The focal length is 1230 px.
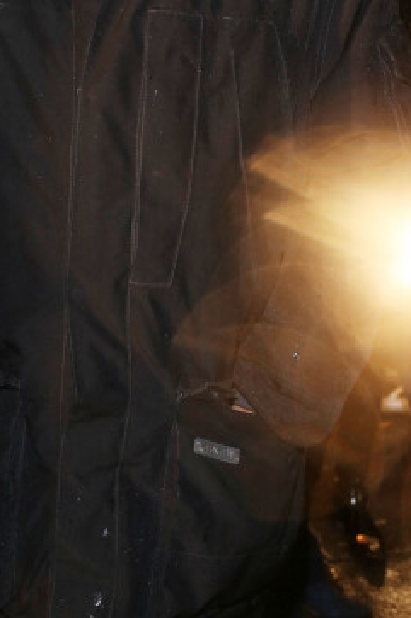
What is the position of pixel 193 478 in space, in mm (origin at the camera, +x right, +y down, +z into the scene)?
(-23, 295, 2221)

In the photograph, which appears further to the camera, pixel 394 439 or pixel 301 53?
pixel 394 439

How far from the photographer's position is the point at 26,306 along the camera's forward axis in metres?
2.16

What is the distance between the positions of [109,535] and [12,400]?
285 mm

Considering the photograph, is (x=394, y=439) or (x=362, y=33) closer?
(x=362, y=33)

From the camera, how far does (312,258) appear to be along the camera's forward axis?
7.73 feet

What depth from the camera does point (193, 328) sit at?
7.31ft

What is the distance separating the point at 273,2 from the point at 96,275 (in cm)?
61

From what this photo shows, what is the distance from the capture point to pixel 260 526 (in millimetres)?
2306

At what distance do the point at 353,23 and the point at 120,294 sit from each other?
68cm

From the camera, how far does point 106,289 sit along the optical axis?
2.13m

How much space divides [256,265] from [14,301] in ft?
1.54

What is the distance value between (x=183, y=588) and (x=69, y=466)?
1.00 feet

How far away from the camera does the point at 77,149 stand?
6.88ft

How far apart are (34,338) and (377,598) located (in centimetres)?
271

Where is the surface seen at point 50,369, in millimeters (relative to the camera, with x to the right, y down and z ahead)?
(-269, 104, 2143)

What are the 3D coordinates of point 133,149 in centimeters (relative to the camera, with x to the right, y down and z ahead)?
(-12, -28, 212)

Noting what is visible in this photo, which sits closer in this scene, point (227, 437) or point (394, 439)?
point (227, 437)

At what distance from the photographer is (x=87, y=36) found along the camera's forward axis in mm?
2104

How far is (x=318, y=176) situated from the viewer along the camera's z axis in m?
2.33

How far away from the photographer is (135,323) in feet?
7.05
